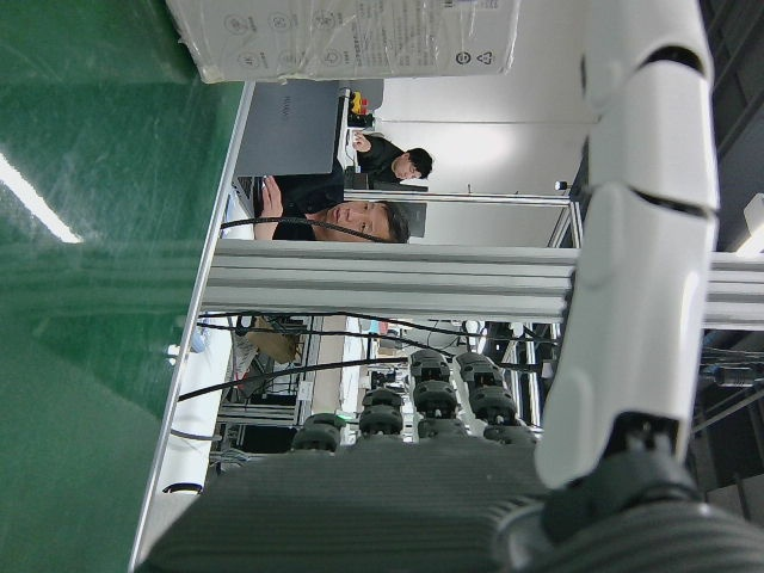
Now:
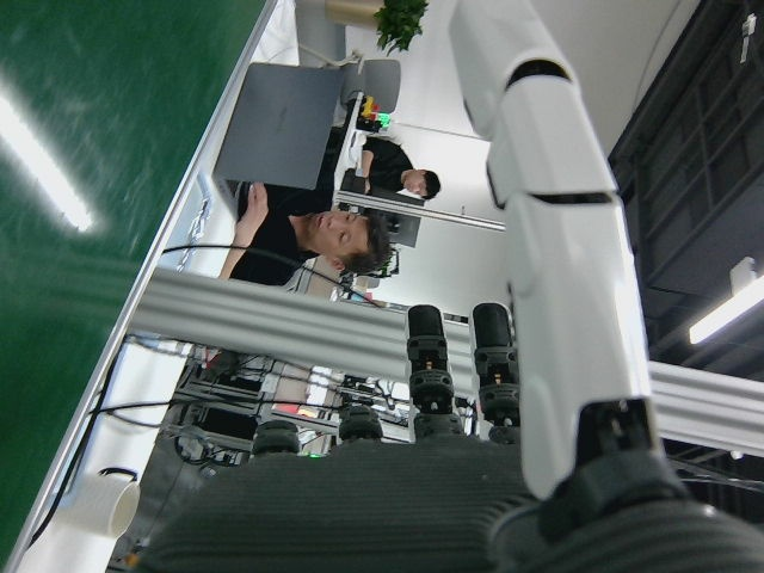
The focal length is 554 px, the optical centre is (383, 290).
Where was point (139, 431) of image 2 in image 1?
[193, 446]
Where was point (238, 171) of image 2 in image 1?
[249, 167]
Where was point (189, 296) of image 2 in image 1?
[246, 264]
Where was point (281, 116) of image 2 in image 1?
[284, 106]
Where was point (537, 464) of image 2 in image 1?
on the gripper
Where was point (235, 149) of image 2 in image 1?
[244, 146]
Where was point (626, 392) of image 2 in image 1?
on the gripper
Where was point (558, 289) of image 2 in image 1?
moved
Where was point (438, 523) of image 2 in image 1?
on the gripper
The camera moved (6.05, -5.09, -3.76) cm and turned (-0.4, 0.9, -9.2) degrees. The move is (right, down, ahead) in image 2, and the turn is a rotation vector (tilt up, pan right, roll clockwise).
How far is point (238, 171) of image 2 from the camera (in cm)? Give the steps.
Match in image 1: (249, 167)
Lens distortion: small
Without the rotation = (249, 167) rotated by (0.4, -0.9, 9.2) degrees = (261, 142)
Parallax in y = 142 − 171 = -29 px
Pixels from centre = 142 − 290 = -148 px
Depth = (focal length × move down − pixels from centre × move ahead) / parallax = (554 × (-5.09) − (-148) × (-3.76)) / (-29) = (-2819.86 − 556.48) / (-29) = -3376.34 / (-29) = 116.4 cm
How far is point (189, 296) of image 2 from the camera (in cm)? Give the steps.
Match in image 1: (246, 264)
Lens distortion: small
Without the rotation = (246, 264) rotated by (0.4, -0.9, 9.2) degrees = (243, 238)
Parallax in y = 238 − 296 = -58 px
Pixels from centre = 238 − 290 = -52 px
Depth = (focal length × move down − pixels from centre × move ahead) / parallax = (554 × (-5.09) − (-52) × (-3.76)) / (-58) = (-2819.86 − 195.52) / (-58) = -3015.38 / (-58) = 52.0 cm
